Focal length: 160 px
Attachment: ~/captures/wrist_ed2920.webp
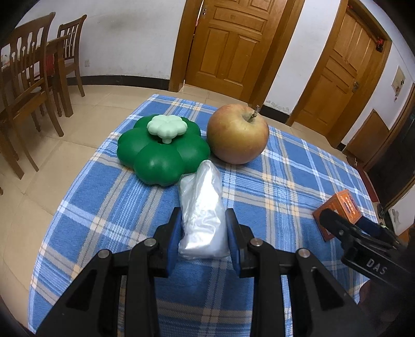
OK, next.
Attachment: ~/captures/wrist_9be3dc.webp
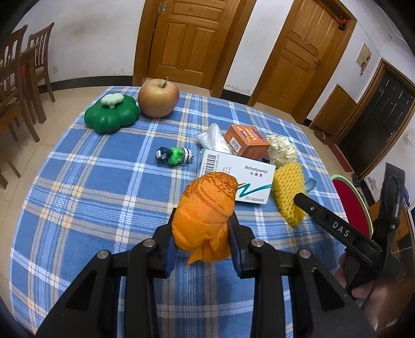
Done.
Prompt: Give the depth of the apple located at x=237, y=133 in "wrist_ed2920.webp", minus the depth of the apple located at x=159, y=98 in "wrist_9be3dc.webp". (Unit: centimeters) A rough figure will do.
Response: -7

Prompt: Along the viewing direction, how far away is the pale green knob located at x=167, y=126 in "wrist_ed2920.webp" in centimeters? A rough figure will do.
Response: 14

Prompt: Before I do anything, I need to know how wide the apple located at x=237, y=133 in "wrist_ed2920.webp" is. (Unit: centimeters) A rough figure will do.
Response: 6

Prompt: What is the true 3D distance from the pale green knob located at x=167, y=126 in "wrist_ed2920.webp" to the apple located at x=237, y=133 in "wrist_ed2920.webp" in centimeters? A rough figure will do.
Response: 6

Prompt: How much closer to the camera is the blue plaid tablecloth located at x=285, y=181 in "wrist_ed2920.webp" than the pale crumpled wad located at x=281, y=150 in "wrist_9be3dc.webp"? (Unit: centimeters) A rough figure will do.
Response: 3

